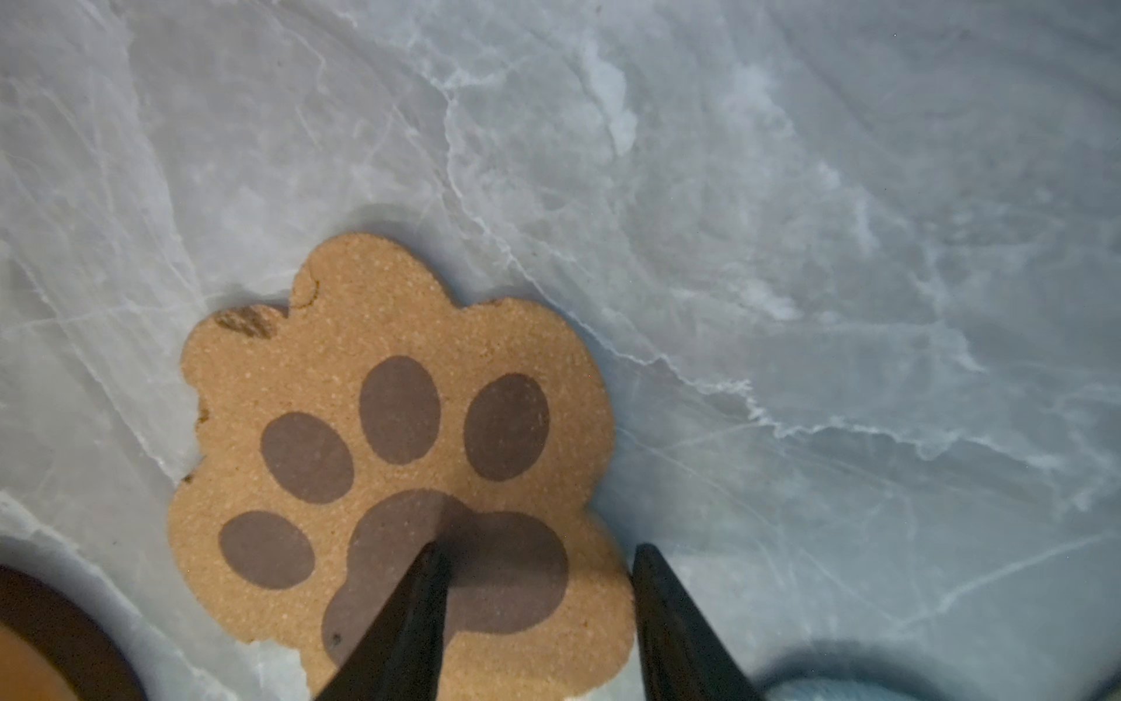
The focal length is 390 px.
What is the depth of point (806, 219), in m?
0.091
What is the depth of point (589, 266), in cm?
9.4
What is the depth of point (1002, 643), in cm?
9.8
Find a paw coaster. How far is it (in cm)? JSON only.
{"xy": [396, 436], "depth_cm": 9.6}
